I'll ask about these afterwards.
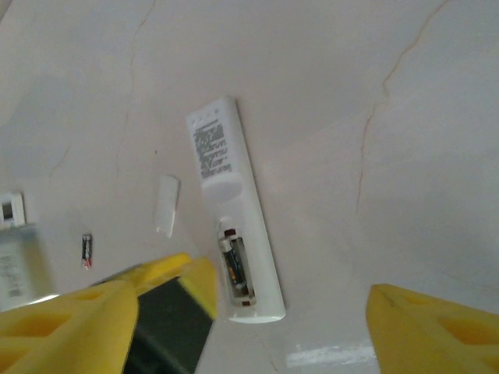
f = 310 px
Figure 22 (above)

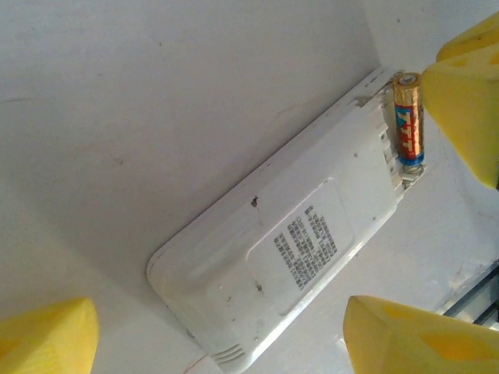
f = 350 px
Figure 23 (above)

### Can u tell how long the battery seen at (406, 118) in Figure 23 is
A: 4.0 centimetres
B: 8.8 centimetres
A

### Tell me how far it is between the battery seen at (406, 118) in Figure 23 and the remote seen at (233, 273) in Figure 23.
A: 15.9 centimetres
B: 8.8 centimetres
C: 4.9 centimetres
B

